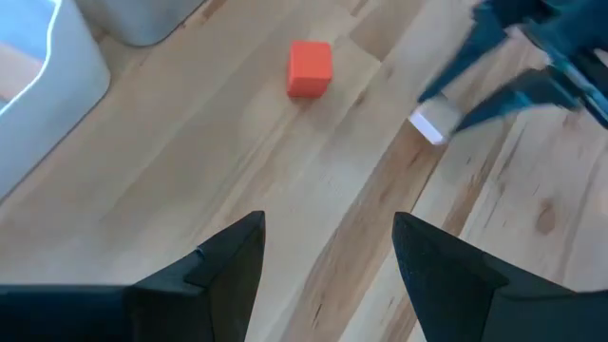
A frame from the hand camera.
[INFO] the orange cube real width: 0.03 m.
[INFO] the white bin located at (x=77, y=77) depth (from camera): 0.18 m.
